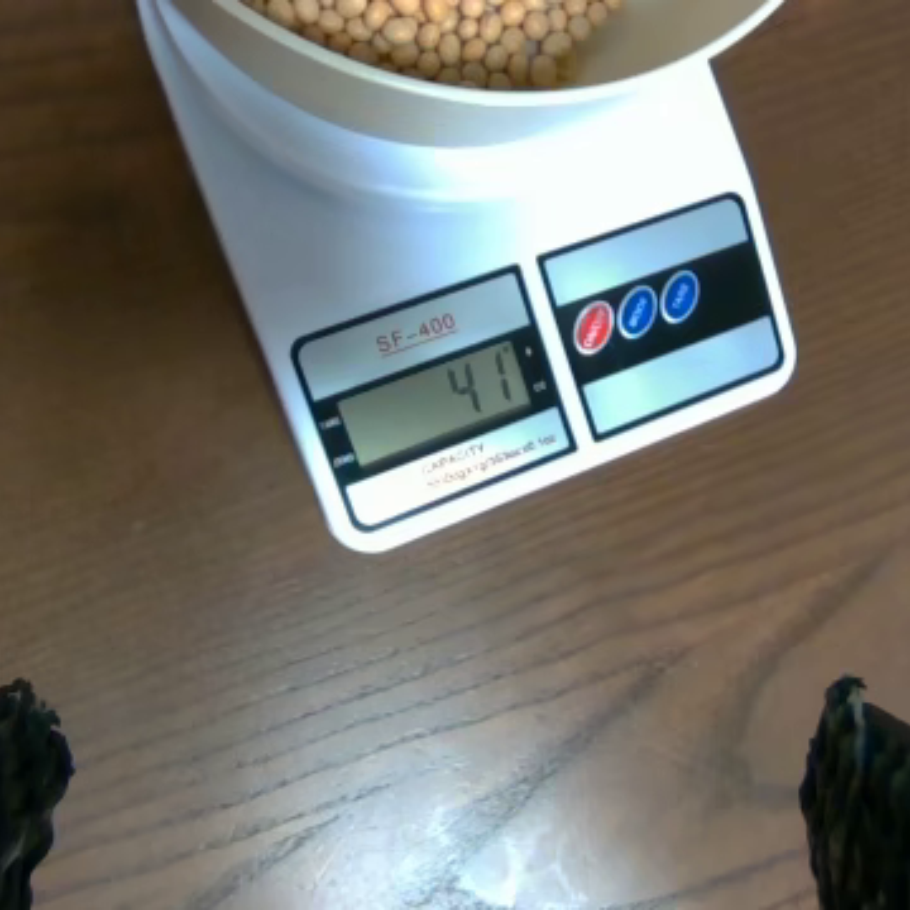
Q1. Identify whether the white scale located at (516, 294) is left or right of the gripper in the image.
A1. right

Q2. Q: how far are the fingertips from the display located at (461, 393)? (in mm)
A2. roughly 141 mm

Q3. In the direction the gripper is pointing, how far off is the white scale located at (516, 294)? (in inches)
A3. roughly 6.1 in

